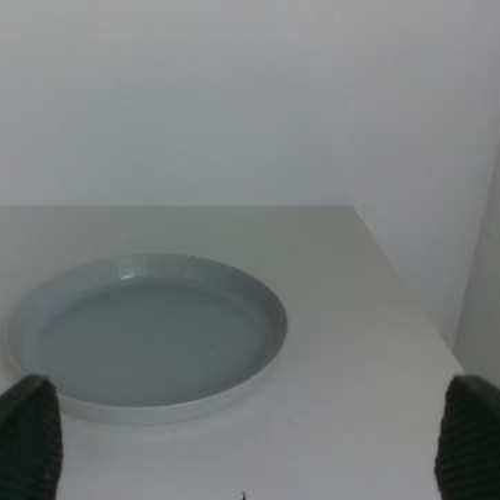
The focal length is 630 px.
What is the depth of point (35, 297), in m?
0.453
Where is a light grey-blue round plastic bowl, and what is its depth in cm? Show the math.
Location: (147, 331)
Edge pixels: (6, 338), (284, 338)
Span in the image = 284 - 6 = 278 px
Physical span ≈ 18.3 cm
Depth = focal length · physical span / span in the image = 630 · 18.3 / 278 = 41.5 cm
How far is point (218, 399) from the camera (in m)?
0.359
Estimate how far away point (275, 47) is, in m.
0.581
